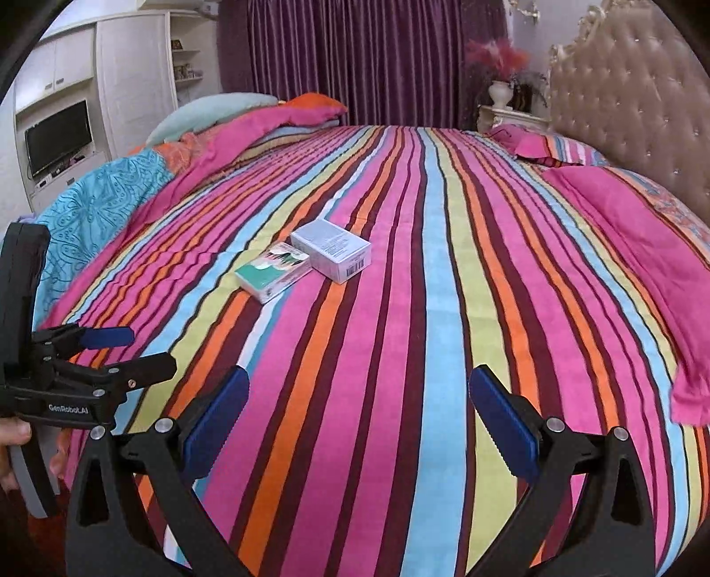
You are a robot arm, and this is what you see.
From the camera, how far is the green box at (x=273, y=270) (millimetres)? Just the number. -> 264
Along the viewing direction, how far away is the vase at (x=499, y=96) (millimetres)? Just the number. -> 1255
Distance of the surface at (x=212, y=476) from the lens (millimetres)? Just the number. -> 132
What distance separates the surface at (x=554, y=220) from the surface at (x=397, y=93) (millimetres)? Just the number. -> 2275
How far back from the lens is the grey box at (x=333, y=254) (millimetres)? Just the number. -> 263
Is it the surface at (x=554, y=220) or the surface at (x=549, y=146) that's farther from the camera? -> surface at (x=549, y=146)
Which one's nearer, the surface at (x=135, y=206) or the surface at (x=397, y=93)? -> surface at (x=135, y=206)
